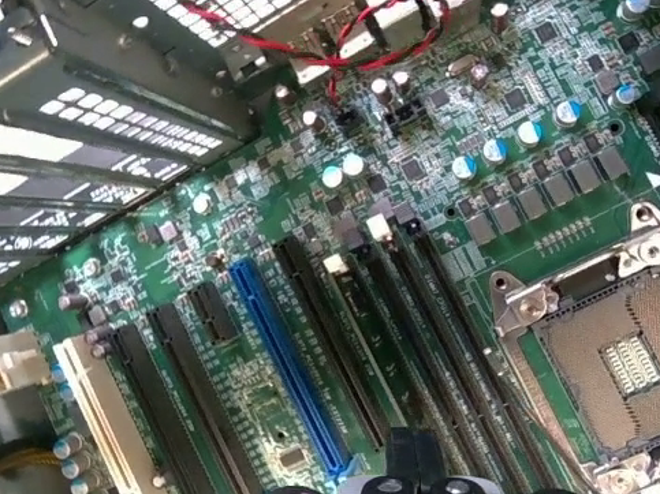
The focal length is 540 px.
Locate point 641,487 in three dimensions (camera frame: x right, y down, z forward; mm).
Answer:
(112, 87, 185)

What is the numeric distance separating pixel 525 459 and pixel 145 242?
0.177 meters

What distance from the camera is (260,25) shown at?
18.2 centimetres

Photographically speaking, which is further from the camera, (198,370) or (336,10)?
(198,370)

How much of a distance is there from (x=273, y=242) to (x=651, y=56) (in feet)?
0.512

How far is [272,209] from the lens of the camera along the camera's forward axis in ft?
0.727

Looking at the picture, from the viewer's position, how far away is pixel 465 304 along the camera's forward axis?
203 mm

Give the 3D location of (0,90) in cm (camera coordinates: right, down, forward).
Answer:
(-7.2, -3.4, 12.1)

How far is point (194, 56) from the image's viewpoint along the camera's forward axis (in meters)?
0.182

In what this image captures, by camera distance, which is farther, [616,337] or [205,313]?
[205,313]

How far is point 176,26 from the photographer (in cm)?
16.3

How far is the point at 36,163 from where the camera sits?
162 mm

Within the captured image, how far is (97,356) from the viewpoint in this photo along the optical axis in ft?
0.749

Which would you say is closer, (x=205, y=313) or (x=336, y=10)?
(x=336, y=10)

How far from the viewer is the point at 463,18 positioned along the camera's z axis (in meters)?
0.186

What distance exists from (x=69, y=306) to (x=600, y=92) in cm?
22.7

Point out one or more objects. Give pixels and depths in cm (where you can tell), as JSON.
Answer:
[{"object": "open CPU socket", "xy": [636, 358], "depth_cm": 18.9}, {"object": "red wire", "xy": [424, 47]}]

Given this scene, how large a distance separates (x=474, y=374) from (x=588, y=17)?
14.0 centimetres
